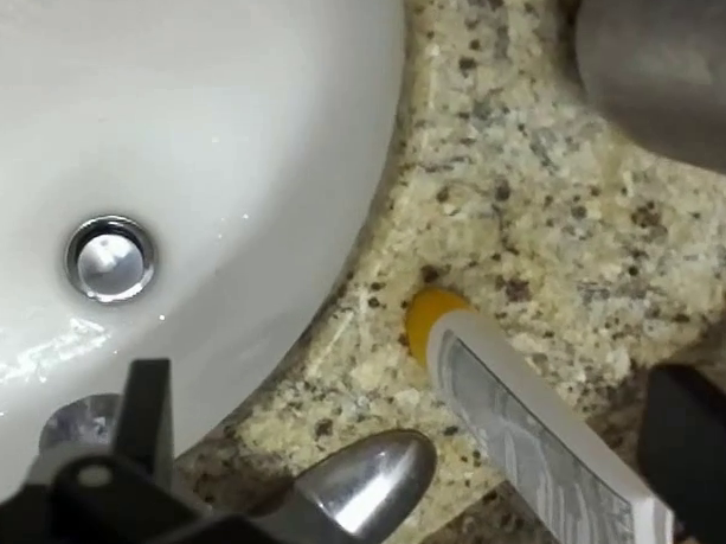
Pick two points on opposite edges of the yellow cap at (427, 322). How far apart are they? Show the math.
Physical size ~ 2.8 cm
Edge pixels: (409, 347), (450, 291)
Apparent size = sqrt((450 - 409)**2 + (347 - 291)**2) = 69 px
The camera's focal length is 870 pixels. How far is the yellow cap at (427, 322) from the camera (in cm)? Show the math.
Distance from the camera = focal length * physical size / apparent size = 870 * 2.8 / 69 = 35.3 cm
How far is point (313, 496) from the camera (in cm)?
37.7
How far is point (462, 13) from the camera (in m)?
0.32
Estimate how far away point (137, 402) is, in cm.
13.9
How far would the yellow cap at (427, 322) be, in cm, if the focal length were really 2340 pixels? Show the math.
Distance from the camera = focal length * physical size / apparent size = 2340 * 2.8 / 69 = 95.0 cm
